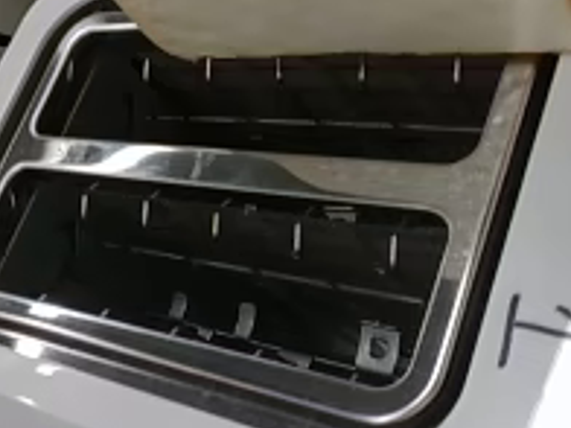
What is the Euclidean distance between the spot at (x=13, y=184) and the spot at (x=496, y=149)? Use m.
0.143 m
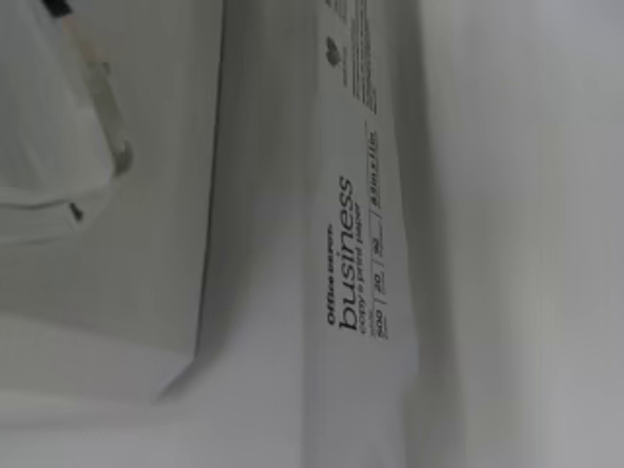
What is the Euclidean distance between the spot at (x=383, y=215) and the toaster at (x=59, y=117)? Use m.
0.091 m
